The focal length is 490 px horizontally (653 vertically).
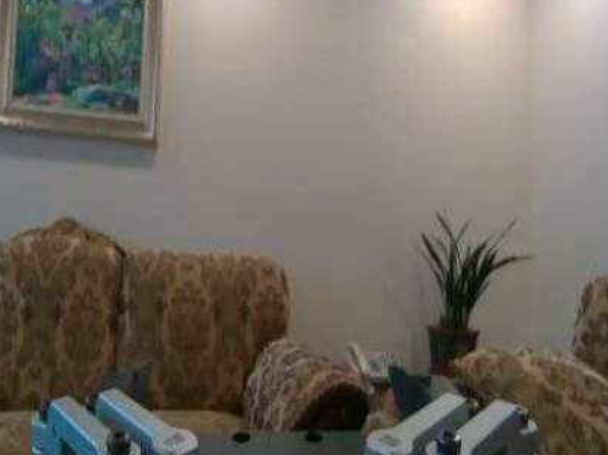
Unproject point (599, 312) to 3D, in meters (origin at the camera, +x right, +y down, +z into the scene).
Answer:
(0.918, 0.198, 1.674)

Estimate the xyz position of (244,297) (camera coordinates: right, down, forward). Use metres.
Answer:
(-0.271, 0.230, 2.173)

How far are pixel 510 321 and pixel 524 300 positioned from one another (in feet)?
0.419

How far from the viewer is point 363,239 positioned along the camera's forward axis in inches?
106.92

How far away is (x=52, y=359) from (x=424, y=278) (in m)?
1.926

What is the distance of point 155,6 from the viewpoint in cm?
236.6

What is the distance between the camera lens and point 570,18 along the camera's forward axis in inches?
111.87

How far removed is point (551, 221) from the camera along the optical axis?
293.1cm

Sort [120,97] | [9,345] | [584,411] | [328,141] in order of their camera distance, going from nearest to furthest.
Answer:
[584,411] → [9,345] → [120,97] → [328,141]

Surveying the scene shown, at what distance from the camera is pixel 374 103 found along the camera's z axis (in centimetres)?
275.8

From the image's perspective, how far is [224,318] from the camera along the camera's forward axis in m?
2.123

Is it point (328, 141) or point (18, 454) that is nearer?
point (18, 454)

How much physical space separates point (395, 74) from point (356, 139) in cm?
37.0

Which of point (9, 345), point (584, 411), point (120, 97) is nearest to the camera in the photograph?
point (584, 411)

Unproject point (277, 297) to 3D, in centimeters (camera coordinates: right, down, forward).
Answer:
(-12.7, 23.3, 222.5)

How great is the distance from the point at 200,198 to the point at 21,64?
0.981 m

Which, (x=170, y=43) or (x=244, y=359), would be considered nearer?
(x=244, y=359)

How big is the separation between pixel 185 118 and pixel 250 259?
0.662 meters

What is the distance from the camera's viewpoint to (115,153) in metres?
2.326

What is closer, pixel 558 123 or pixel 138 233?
pixel 138 233

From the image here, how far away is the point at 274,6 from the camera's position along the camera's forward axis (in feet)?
8.541

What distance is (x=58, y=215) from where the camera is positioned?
7.300 ft

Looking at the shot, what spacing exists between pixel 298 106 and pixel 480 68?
111.7 centimetres
